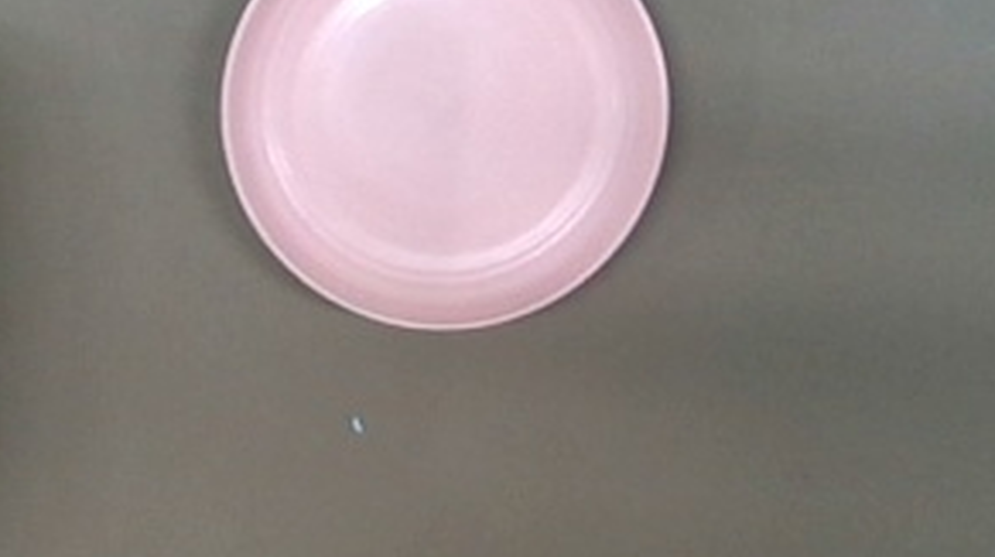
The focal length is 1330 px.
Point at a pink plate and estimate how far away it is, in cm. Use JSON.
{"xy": [442, 111], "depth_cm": 61.1}
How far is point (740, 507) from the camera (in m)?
0.633
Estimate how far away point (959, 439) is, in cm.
62.1
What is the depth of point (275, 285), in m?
0.631
